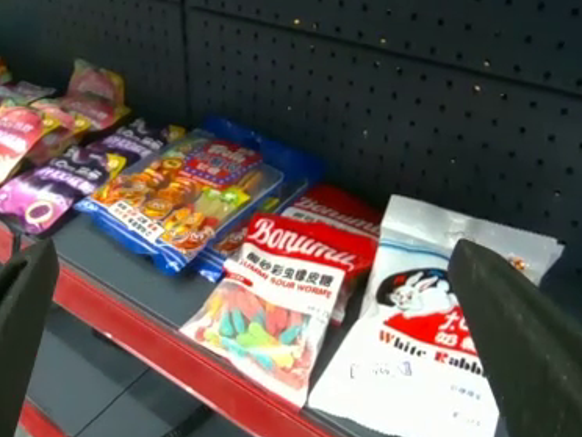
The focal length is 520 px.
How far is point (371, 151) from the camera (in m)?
0.58
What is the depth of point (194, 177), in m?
0.58
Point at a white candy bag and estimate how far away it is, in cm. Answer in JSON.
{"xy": [402, 382], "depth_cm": 40.2}
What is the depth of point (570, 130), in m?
0.45
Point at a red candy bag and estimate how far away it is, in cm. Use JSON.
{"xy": [260, 323], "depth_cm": 45.2}
